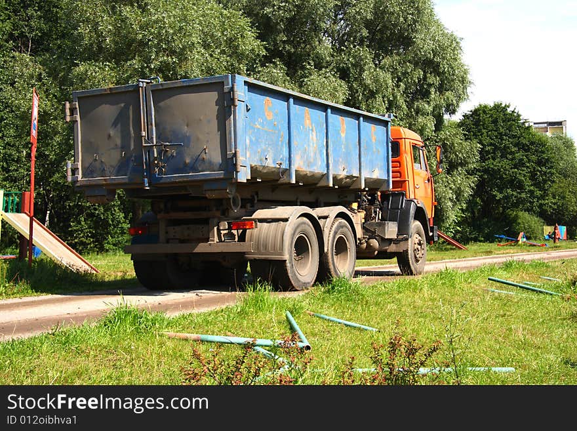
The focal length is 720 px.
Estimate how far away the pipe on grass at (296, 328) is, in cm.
712.7
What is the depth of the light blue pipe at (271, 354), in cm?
549.0
